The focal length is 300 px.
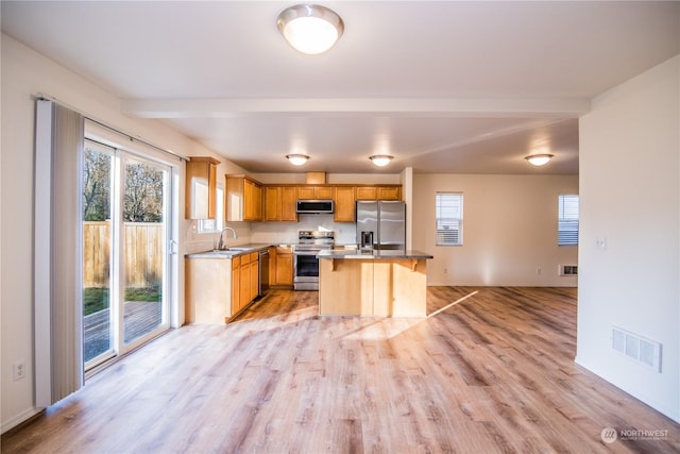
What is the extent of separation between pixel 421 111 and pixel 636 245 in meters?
2.01

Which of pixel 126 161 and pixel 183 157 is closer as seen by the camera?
pixel 126 161

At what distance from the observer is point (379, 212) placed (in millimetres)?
6066

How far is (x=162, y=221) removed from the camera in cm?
372

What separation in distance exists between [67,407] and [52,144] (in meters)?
1.85

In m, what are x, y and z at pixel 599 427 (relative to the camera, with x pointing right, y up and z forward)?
(1.70, -1.31, 1.97)

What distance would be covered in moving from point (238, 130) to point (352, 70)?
198 centimetres

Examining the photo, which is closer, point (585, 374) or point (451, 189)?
point (585, 374)

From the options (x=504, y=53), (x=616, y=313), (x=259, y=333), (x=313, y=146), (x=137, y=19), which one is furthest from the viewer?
(x=313, y=146)

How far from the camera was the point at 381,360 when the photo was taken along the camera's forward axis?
292 cm

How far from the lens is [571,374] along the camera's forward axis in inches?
105

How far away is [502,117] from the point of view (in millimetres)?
2959

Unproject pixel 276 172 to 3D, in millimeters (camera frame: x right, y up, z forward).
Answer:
(-1401, 1201, 6691)

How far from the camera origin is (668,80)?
2.13 metres

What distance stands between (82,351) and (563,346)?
4.57 m

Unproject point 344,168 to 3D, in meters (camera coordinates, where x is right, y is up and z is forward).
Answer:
(0.10, 1.19, 6.15)

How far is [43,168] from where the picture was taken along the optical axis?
2066mm

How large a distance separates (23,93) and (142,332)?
97.5 inches

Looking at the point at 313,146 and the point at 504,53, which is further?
the point at 313,146

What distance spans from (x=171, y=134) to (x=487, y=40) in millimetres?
3443

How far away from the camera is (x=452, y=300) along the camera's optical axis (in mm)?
5402

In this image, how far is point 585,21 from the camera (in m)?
1.73

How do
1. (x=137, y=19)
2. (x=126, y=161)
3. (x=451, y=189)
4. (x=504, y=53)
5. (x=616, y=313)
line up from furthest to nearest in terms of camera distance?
1. (x=451, y=189)
2. (x=126, y=161)
3. (x=616, y=313)
4. (x=504, y=53)
5. (x=137, y=19)
